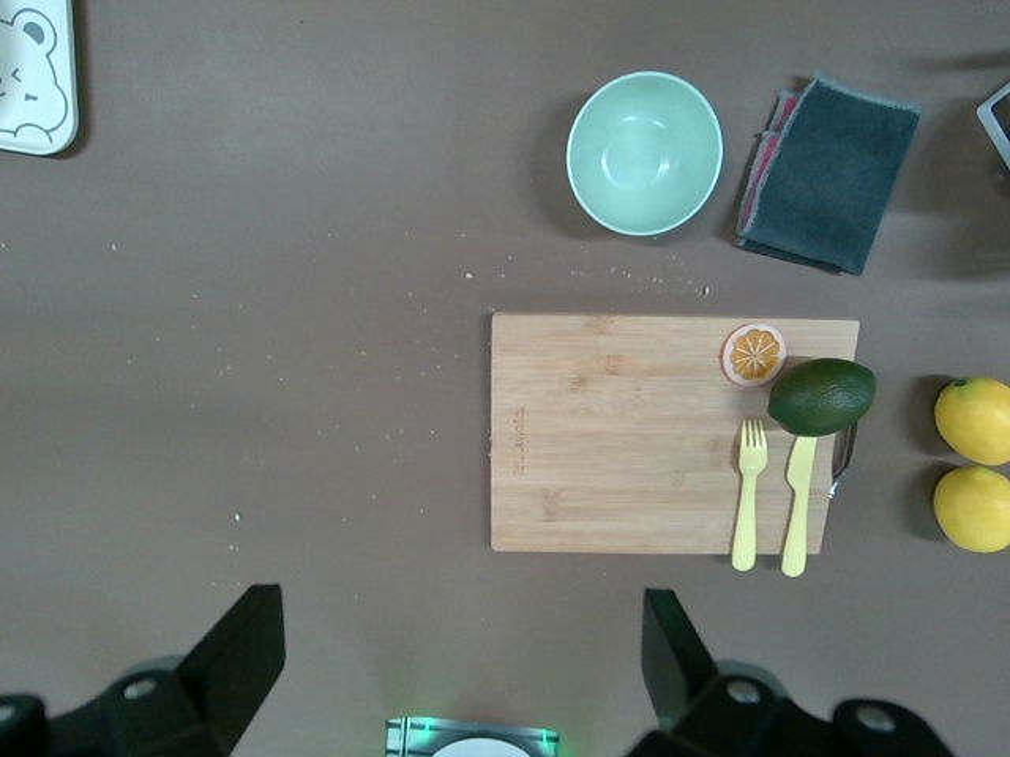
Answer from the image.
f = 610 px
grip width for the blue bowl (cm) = 12.0
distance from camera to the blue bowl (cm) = 49.9
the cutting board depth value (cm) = 56.6
